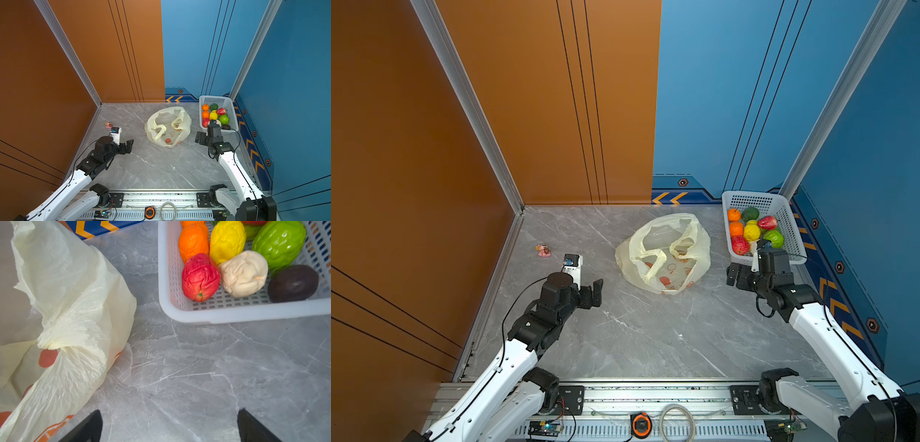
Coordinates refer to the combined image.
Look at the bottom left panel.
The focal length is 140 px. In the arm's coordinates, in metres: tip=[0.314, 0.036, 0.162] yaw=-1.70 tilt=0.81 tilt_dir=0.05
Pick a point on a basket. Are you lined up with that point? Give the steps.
Basket: pixel (253, 313)
Spot straight below the gripper: (184, 400)
Error right in the image ≈ 0.089 m
Error up in the image ≈ 0.091 m
Image right, in the arm's axes = (cos(yaw), sin(yaw)) = (cos(-1.70), sin(-1.70)) = (-0.129, -0.992)
Image up, in the arm's axes = (-sin(yaw), cos(yaw)) = (0.992, -0.129)
Move = error right × image right + error up × image up = 0.089 × (-0.129, -0.992) + 0.091 × (0.992, -0.129) = (0.079, -0.100) m
Goal = tip + move = (0.314, 0.036) + (0.079, -0.100) = (0.393, -0.064) m
Length of the move = √(0.079² + (-0.100)²) = 0.127 m
Lined up (within 0.02 m)? 0.127 ≥ 0.02, so no
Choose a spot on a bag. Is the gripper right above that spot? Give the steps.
Bag: pixel (74, 315)
Spot straight below the gripper: (184, 400)
Error right in the image ≈ -0.124 m
Error up in the image ≈ 0.099 m
Image right, in the arm's axes = (cos(yaw), sin(yaw)) = (cos(-1.70), sin(-1.70)) = (-0.129, -0.992)
Image up, in the arm's axes = (-sin(yaw), cos(yaw)) = (0.992, -0.129)
Move = error right × image right + error up × image up = -0.124 × (-0.129, -0.992) + 0.099 × (0.992, -0.129) = (0.114, 0.110) m
Goal = tip + move = (0.314, 0.036) + (0.114, 0.110) = (0.428, 0.146) m
Length of the move = √(0.114² + 0.110²) = 0.158 m
Lined up (within 0.02 m)? 0.158 ≥ 0.02, so no
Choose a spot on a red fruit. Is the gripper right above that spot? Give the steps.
Red fruit: pixel (200, 276)
Spot straight below the gripper: (184, 400)
Error right in the image ≈ 0.039 m
Error up in the image ≈ 0.176 m
Image right, in the arm's axes = (cos(yaw), sin(yaw)) = (cos(-1.70), sin(-1.70)) = (-0.129, -0.992)
Image up, in the arm's axes = (-sin(yaw), cos(yaw)) = (0.992, -0.129)
Move = error right × image right + error up × image up = 0.039 × (-0.129, -0.992) + 0.176 × (0.992, -0.129) = (0.170, -0.061) m
Goal = tip + move = (0.314, 0.036) + (0.170, -0.061) = (0.484, -0.025) m
Length of the move = √(0.170² + (-0.061)²) = 0.181 m
Lined up (within 0.02 m)? 0.181 ≥ 0.02, so no
